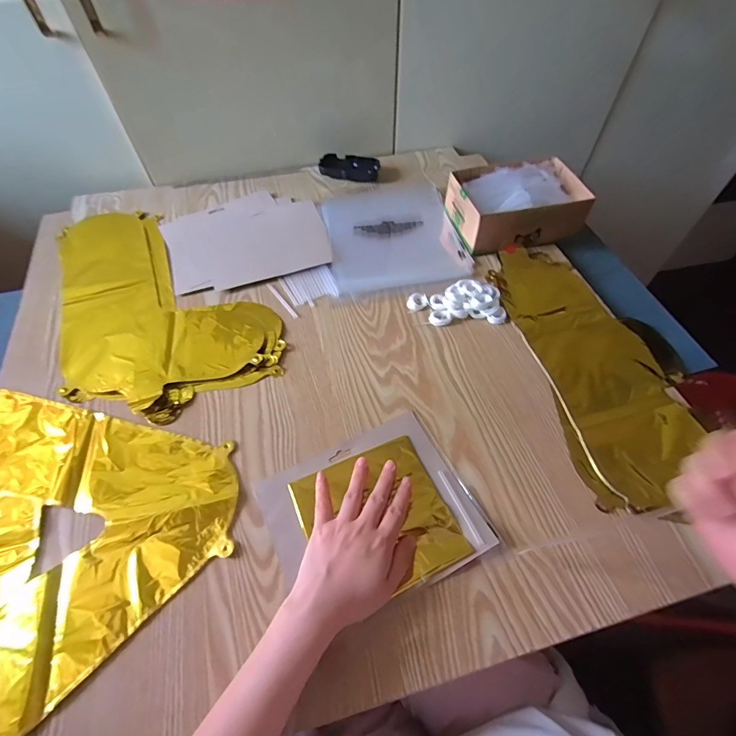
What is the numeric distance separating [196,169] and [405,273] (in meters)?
0.447

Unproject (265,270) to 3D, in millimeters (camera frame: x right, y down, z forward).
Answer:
(-156, -148, 598)

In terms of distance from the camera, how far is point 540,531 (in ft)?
1.280

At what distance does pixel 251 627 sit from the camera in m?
0.347

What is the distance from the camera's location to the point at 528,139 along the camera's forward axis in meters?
0.985

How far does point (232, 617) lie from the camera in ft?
1.151

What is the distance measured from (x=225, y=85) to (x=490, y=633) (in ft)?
2.777

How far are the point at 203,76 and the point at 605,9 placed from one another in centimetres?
73.3

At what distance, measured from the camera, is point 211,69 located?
0.637 m

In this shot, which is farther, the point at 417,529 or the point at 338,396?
the point at 338,396

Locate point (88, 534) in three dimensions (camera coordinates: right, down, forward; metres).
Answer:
(-0.277, 0.165, 0.392)

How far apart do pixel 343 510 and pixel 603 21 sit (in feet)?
3.233

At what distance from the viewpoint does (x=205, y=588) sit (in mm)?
366

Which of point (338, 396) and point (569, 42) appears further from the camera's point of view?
point (569, 42)

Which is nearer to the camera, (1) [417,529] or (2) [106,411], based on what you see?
(1) [417,529]

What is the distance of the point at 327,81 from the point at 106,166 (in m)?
0.561

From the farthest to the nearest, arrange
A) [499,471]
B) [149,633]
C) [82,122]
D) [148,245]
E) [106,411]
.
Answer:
1. [82,122]
2. [148,245]
3. [106,411]
4. [499,471]
5. [149,633]

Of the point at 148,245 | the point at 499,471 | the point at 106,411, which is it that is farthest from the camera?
the point at 148,245

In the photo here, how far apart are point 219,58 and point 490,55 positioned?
589 mm

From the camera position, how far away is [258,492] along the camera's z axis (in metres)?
0.413

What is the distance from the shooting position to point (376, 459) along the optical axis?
43.2cm

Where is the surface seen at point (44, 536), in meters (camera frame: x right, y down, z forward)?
(-0.321, 0.167, 0.392)

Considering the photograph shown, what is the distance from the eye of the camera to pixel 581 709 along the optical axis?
1.364 feet
